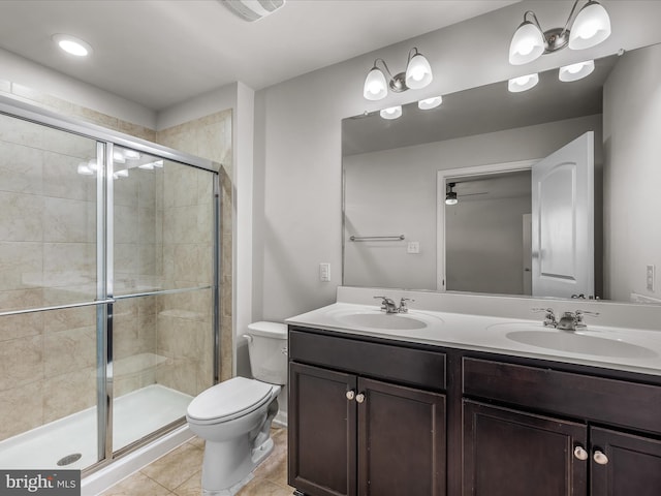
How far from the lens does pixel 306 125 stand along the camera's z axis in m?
2.21

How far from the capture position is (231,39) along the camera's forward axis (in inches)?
73.5

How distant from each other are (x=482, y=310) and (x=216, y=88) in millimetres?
2394

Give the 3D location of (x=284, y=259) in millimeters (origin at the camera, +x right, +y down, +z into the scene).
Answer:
(-330, 85, 2285)

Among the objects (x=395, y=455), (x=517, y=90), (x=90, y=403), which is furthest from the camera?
(x=90, y=403)

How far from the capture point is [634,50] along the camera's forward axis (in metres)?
1.36

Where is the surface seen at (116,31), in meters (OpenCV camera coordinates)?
(-1.21, -1.22, 1.79)

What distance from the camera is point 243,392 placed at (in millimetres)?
1767

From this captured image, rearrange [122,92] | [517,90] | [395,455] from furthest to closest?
[122,92] > [517,90] > [395,455]

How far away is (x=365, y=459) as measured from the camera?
1348 mm

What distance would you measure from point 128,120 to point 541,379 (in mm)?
3175

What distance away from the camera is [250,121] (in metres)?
2.41

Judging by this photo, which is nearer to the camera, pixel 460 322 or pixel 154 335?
pixel 460 322

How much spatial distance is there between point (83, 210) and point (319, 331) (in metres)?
1.56

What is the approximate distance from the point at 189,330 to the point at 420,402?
1822 mm

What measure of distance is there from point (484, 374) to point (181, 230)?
6.95ft

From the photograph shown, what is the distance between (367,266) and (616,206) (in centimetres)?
121

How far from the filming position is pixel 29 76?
2031mm

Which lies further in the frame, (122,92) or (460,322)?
(122,92)

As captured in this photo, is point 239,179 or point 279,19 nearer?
point 279,19

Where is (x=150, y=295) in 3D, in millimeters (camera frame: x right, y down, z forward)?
(-1210, 316, 2135)

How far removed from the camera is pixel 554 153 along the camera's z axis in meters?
1.52

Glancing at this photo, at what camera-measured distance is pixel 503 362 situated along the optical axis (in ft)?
3.66
